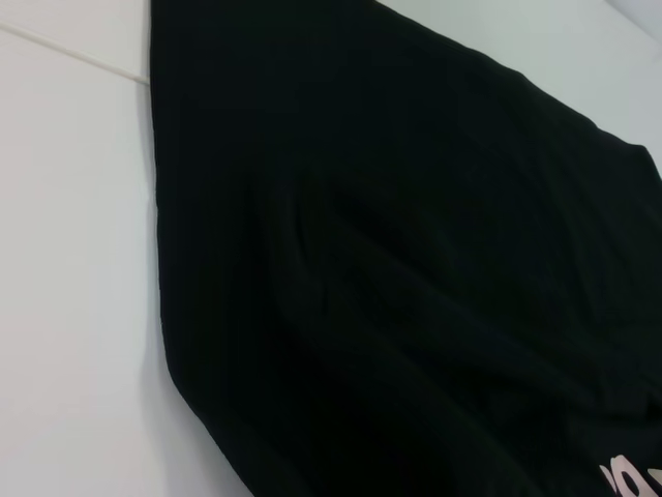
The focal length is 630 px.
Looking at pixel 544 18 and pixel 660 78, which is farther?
pixel 660 78

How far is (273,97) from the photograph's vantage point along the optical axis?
13.06 inches

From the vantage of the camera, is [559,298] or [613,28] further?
[613,28]

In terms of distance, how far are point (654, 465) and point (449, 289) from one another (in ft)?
0.53

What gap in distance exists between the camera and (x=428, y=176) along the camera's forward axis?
1.255ft

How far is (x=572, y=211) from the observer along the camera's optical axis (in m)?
0.47

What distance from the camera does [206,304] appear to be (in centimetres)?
23.7

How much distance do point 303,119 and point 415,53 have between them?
0.530 feet

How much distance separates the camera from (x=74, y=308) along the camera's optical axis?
209 millimetres

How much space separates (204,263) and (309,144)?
109mm

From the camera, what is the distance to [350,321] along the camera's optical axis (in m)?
0.27

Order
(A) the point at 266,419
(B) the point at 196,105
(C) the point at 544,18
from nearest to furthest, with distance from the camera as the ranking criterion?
(A) the point at 266,419, (B) the point at 196,105, (C) the point at 544,18

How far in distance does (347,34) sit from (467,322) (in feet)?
0.69

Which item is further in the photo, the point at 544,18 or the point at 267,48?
the point at 544,18

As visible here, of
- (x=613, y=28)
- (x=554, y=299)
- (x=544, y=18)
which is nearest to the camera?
(x=554, y=299)

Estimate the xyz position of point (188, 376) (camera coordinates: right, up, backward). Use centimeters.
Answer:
(-4.7, -4.3, -21.9)

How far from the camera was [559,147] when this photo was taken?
514mm

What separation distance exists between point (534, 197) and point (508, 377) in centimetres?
17.3

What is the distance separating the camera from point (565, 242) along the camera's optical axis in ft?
1.43

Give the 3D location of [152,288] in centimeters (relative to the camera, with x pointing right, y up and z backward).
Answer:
(-6.2, -1.3, -23.0)

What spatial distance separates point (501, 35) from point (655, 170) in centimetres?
20.4

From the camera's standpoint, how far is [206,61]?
31.6 cm

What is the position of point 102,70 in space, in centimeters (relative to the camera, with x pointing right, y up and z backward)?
(-9.5, 7.8, -27.4)
